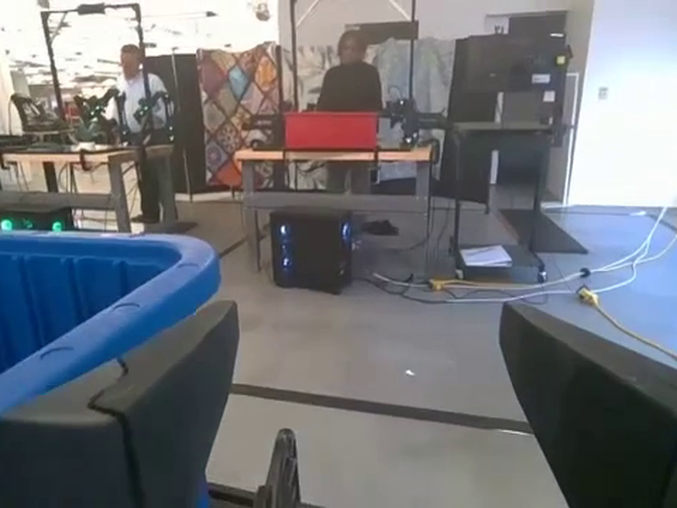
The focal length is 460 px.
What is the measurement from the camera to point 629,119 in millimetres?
4484

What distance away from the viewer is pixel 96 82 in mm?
3591

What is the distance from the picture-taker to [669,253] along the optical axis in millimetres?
3403

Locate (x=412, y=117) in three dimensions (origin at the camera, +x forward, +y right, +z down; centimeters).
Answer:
(296.2, 48.0, -88.5)

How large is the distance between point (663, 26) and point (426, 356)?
166.84 inches

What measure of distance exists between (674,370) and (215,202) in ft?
17.680

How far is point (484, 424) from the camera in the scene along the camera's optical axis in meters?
1.657

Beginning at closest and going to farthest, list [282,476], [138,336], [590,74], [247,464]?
[138,336] < [282,476] < [247,464] < [590,74]

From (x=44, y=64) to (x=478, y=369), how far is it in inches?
157.50

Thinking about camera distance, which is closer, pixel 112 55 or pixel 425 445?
pixel 425 445

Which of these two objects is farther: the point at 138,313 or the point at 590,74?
the point at 590,74

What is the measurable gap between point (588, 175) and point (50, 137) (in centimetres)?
486.7

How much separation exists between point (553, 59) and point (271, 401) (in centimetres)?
240.0

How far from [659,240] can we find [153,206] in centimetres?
409.6

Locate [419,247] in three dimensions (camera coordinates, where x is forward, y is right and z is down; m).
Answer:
(3.060, 0.540, -0.043)

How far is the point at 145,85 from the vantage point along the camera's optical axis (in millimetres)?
3513

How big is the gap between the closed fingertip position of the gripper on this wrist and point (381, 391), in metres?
1.825

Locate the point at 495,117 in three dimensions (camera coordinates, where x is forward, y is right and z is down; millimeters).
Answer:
(2830, 974, -844)

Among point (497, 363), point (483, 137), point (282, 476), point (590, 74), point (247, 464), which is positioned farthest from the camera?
point (590, 74)

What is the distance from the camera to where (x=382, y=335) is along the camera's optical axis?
228.9 centimetres

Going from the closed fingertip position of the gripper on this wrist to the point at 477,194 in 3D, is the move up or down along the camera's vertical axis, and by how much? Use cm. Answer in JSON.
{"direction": "up", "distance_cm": 43.8}

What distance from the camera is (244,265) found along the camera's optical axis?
3.249m

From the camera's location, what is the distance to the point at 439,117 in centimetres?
301.8

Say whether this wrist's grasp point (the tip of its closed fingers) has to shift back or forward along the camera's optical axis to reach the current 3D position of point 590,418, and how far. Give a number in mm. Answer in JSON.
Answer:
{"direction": "back", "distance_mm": 31}

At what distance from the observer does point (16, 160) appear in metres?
2.977

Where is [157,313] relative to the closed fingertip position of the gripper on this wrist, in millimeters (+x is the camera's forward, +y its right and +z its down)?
(60, -76, 5)

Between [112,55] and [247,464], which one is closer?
[247,464]
